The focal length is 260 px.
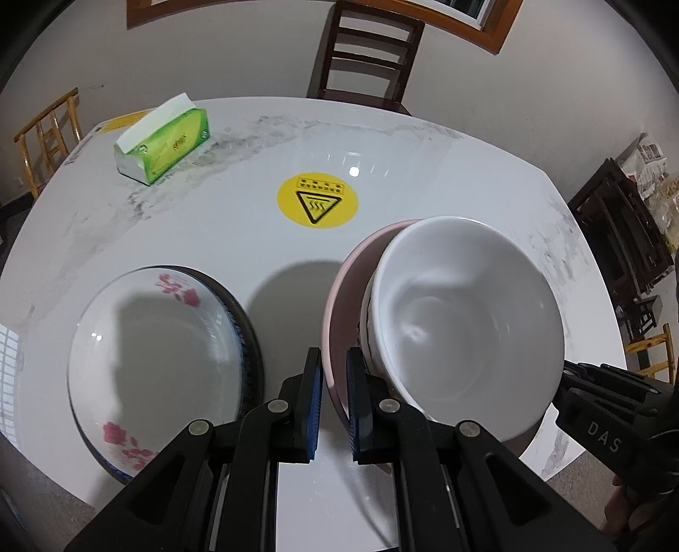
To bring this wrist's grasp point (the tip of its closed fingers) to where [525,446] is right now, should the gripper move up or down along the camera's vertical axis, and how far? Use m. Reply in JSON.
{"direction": "down", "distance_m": 0.046}

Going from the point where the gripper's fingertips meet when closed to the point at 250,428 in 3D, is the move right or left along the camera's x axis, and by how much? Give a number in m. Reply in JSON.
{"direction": "left", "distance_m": 0.025}

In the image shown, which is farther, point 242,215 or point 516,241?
point 516,241

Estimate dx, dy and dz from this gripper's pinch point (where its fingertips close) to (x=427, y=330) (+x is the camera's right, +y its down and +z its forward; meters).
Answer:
(0.056, -0.008, 0.024)

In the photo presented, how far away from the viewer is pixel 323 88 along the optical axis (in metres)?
0.802

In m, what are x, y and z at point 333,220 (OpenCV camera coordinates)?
(-0.005, -0.078, 0.292)

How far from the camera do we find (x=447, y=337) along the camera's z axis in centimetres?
15.4

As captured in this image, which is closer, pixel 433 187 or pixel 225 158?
pixel 225 158

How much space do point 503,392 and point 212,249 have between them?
281 mm

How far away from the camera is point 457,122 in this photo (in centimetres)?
100.3

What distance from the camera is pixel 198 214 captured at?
0.869 ft

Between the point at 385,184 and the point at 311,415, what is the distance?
0.330m

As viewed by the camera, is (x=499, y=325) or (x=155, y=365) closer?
(x=499, y=325)

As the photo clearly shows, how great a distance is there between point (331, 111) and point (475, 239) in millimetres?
443

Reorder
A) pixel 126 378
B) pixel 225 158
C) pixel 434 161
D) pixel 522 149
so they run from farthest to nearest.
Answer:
pixel 522 149 > pixel 434 161 > pixel 225 158 > pixel 126 378

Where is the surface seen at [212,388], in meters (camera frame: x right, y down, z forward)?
(-0.102, 0.081, 0.183)

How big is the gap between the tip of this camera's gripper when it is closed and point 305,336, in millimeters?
100

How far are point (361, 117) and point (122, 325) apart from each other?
51.1cm

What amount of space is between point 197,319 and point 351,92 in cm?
108.2

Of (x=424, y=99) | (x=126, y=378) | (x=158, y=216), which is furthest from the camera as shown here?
(x=424, y=99)

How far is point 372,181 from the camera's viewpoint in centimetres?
33.9

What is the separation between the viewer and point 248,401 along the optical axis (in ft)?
0.526

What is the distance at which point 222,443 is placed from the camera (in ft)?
0.208

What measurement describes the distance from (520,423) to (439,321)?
0.270 feet

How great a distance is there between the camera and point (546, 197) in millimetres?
477

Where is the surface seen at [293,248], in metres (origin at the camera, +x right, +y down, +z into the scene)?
(-0.046, -0.041, 0.265)

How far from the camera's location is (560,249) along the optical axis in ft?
1.260
